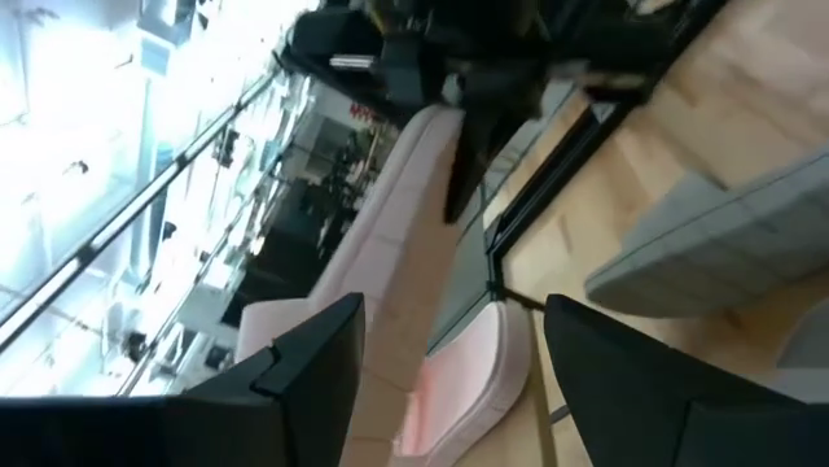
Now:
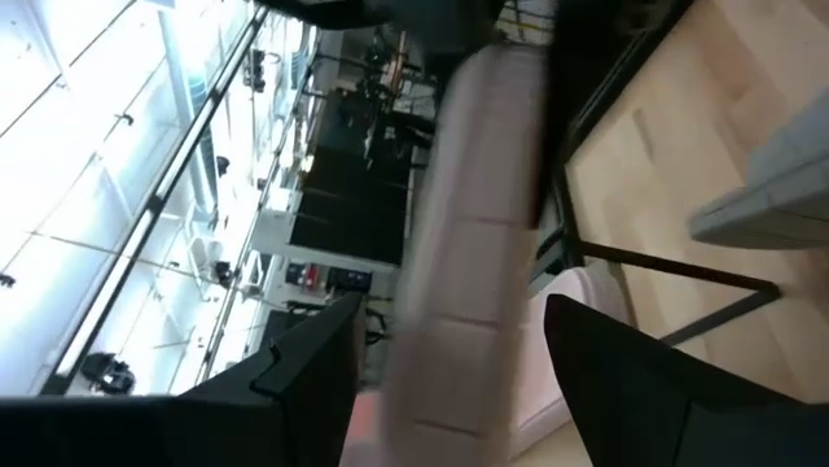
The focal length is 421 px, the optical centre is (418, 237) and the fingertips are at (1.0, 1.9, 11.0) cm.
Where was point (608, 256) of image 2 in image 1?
[524, 302]
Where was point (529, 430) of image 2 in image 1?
[441, 450]
